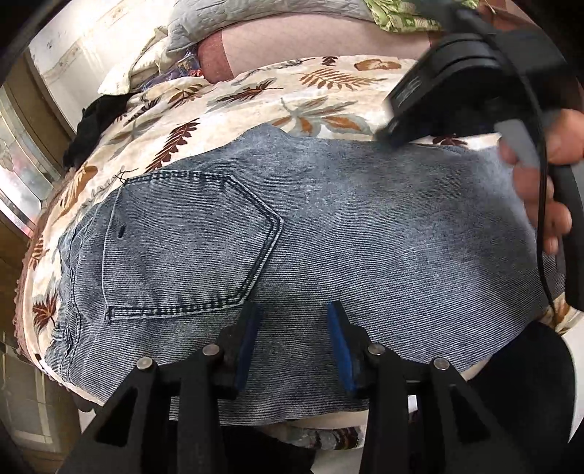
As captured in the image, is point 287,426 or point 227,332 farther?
point 287,426

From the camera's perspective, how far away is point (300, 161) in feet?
0.558

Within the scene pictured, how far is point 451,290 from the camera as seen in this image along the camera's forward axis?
11.0 centimetres

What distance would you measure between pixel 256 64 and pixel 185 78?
0.217 m

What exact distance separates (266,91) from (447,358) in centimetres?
44.4

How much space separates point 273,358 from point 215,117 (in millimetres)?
352

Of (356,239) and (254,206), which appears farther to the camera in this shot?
(254,206)

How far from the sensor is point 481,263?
109mm

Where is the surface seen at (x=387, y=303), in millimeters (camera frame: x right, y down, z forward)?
(54, 30, 115)

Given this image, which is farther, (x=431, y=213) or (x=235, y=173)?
(x=235, y=173)

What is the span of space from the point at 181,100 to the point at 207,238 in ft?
1.685

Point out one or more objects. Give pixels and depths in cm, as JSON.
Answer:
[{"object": "leaf-print blanket", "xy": [292, 94], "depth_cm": 30.3}, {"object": "pants", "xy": [328, 226], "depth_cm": 14.2}]

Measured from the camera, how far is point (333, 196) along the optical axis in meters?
0.152

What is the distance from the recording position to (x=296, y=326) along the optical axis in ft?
0.373

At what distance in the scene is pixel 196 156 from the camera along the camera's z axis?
18.2cm

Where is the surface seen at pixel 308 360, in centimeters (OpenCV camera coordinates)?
(0.8, 5.4, 10.1)

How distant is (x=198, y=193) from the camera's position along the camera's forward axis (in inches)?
5.95

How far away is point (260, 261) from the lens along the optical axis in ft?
0.445
